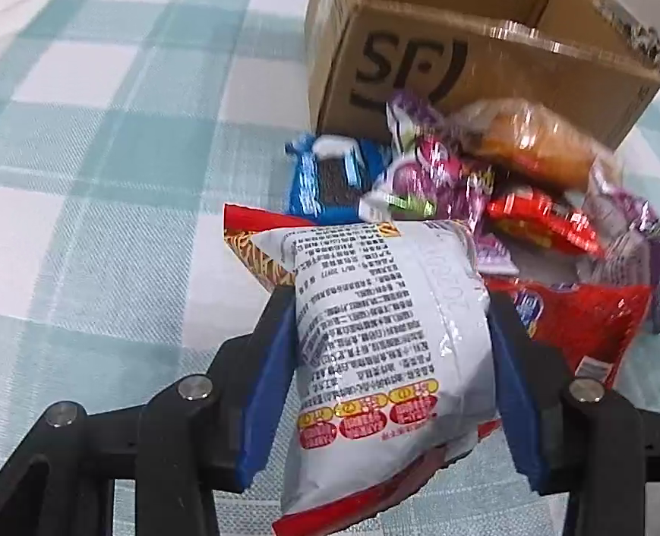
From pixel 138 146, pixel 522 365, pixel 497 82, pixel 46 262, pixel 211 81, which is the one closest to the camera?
pixel 522 365

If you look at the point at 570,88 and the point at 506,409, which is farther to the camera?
the point at 570,88

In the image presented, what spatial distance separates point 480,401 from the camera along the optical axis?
0.101 meters

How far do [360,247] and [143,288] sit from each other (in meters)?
0.143

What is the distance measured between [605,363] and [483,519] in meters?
0.087

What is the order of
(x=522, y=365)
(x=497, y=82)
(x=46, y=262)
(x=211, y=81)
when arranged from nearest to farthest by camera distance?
1. (x=522, y=365)
2. (x=46, y=262)
3. (x=497, y=82)
4. (x=211, y=81)

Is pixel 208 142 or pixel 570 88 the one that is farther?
pixel 208 142

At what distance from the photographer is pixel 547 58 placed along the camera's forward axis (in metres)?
0.219

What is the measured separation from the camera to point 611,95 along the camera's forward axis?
24.0 centimetres

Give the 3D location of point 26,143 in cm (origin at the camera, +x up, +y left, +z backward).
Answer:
(6.9, 20.3, -25.4)

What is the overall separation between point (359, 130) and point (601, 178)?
5.66 inches

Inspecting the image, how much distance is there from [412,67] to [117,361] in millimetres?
204

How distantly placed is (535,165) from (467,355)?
0.517 ft

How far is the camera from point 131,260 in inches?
8.92

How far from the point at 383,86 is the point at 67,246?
188 millimetres

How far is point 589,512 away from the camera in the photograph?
0.164 ft

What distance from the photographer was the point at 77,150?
0.267 m

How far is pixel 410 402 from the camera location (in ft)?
0.322

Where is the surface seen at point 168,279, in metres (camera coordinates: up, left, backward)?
(-0.008, 0.082, -0.228)

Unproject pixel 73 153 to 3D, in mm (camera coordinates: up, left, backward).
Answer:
(65, 168, -264)

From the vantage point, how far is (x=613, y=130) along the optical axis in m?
0.268

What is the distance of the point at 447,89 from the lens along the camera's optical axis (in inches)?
9.36

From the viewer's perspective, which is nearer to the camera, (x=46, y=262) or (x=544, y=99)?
(x=46, y=262)
